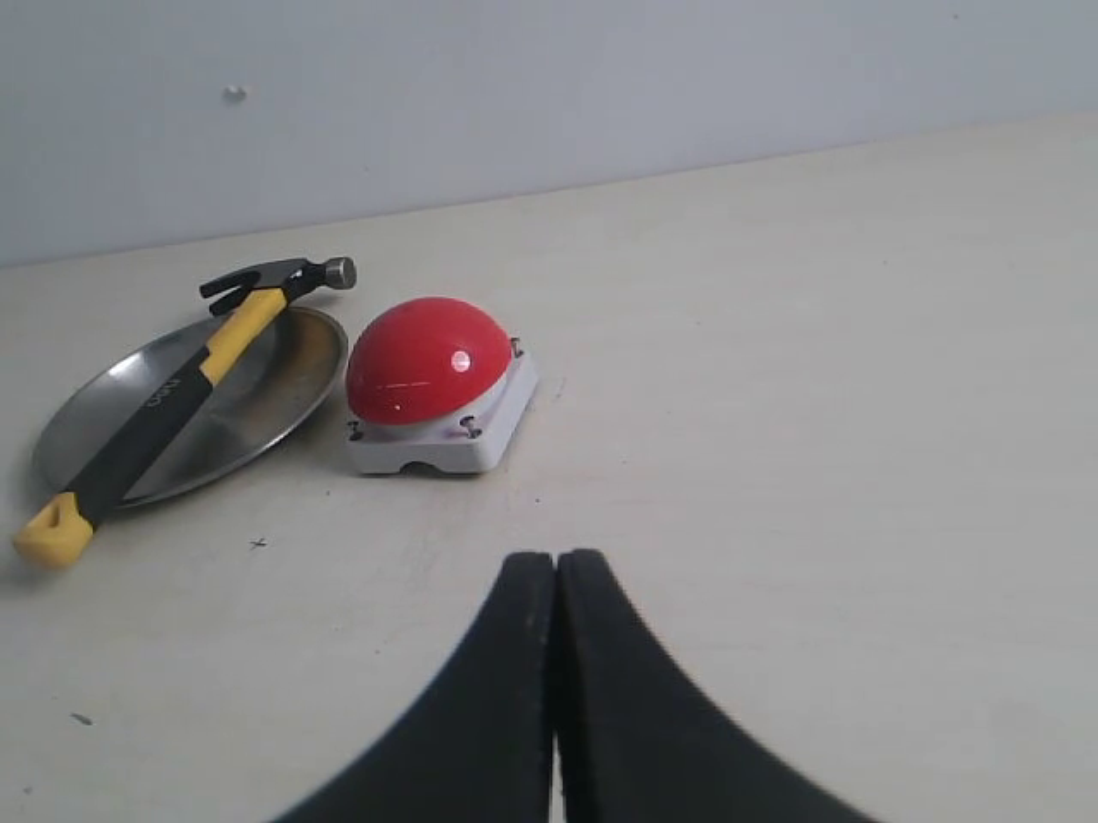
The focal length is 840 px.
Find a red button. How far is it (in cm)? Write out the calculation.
Position in the image: (433, 352)
Edge pixels: (346, 378), (508, 338)
Span in pixels = √((508 - 346)² + (378 - 338)²) = 167 px
Physical span ≈ 9.0 cm
Distance = focal length × physical span / span in pixels = 840 × 9.0 / 167 = 45.3 cm
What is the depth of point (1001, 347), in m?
0.43
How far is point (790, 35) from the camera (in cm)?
61.1
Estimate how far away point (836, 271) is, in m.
0.52
